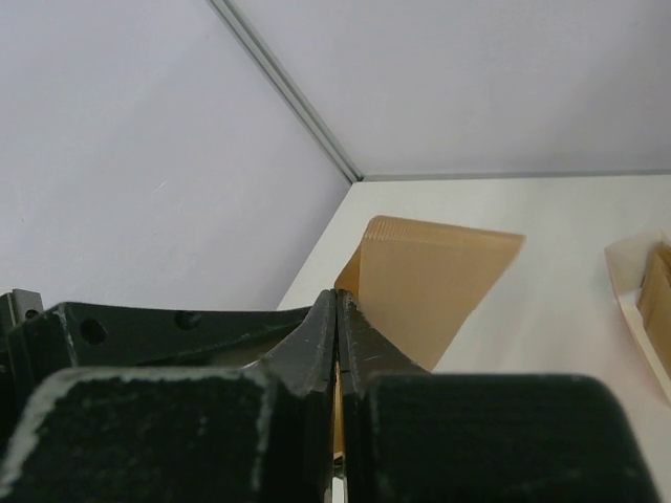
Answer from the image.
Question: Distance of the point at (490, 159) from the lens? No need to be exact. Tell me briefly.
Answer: Maybe 747 millimetres.

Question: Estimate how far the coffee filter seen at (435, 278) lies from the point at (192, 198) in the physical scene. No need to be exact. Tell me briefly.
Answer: The distance is about 697 millimetres.

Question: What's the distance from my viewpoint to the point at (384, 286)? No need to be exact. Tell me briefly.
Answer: 161 millimetres, roughly.

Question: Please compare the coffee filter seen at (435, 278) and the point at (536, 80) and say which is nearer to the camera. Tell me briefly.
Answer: It's the coffee filter seen at (435, 278).

